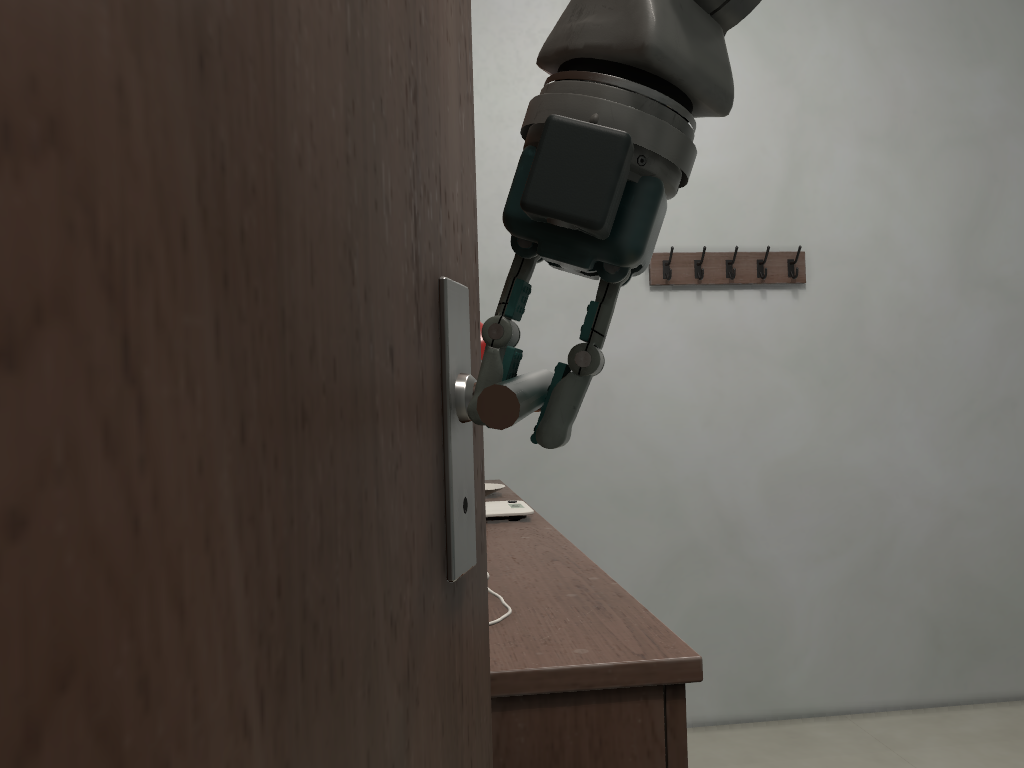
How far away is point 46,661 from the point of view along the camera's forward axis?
0.510 feet

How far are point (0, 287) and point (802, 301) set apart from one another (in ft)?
8.611

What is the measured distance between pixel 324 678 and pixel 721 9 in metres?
0.286

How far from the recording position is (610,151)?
284 mm

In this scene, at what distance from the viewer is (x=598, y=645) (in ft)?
2.352

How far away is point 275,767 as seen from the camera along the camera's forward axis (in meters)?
0.236

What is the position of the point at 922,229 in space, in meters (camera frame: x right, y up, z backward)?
(1.314, 0.495, -2.616)

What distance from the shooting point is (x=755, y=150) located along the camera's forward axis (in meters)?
2.552

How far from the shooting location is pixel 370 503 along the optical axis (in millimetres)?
311

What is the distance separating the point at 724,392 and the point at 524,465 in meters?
0.661

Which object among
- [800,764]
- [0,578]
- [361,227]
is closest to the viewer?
[0,578]

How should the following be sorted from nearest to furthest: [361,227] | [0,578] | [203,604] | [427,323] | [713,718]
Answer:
[0,578]
[203,604]
[361,227]
[427,323]
[713,718]

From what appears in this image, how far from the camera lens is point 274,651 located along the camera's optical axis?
238 mm

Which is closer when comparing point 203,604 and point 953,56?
point 203,604

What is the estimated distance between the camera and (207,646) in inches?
8.10

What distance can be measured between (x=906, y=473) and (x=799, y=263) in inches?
29.56

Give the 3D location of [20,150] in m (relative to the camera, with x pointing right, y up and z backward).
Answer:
(-0.092, 0.044, -0.153)

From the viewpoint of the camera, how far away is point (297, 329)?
0.847ft

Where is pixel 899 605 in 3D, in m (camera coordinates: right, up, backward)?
(1.224, -0.699, -2.580)

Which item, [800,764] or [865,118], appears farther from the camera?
[865,118]

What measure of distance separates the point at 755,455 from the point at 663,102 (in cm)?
236.3

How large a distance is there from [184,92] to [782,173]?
260.2 centimetres
